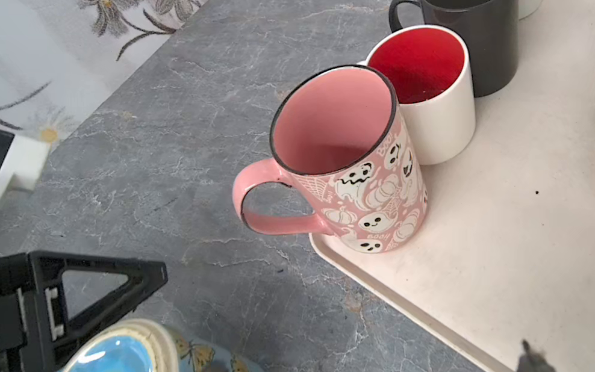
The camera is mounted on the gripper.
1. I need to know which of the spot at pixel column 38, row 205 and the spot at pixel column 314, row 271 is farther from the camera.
the spot at pixel column 38, row 205
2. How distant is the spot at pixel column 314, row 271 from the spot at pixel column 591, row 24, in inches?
13.2 in
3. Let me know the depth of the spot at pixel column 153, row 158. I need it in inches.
20.7 in
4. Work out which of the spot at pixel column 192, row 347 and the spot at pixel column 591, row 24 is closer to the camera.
the spot at pixel column 192, row 347
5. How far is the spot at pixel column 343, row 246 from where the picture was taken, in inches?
13.7 in
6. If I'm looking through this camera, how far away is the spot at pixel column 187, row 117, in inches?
21.3 in
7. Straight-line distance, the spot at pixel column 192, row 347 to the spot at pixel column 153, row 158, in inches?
12.4 in
